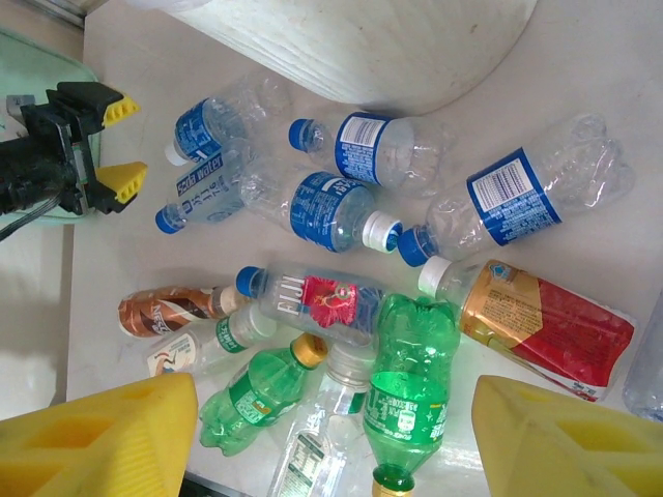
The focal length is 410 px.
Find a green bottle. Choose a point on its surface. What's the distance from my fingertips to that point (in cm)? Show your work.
Where the fingertips would meet: pixel (335, 394), depth ≈ 9.4 cm
Green bottle: pixel (420, 337), depth ≈ 29.7 cm
Forward = object depth - fingertip depth = 29.7 - 9.4 = 20.3 cm
Right of the fingertips ≈ 6.5 cm
Down from the fingertips ≈ 3.1 cm
Total distance = √(forward² + right² + down²) = √(20.3² + 6.5² + 3.1²) = 21.5 cm
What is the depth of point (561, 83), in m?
0.298
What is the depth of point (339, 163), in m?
0.342
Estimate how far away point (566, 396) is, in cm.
7.9
